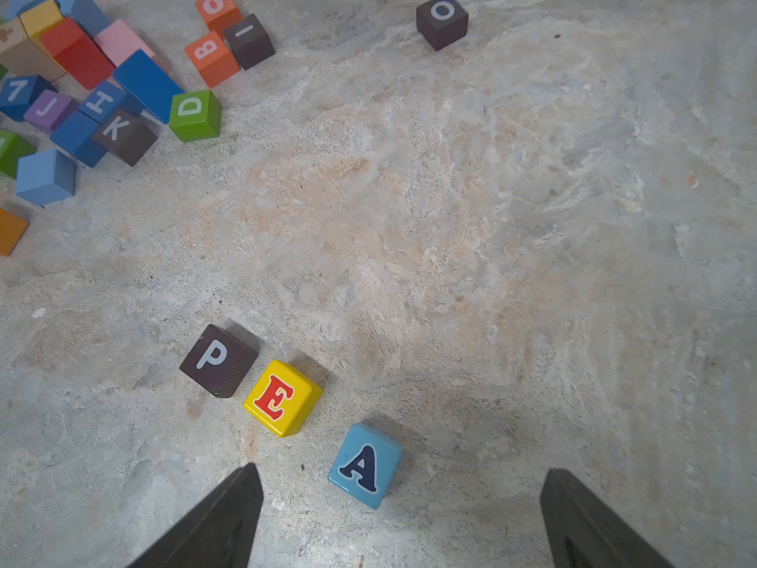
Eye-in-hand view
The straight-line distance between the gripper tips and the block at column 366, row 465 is 2.9 inches.
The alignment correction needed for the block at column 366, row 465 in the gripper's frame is 0.7 inches to the left and 2.1 inches down.
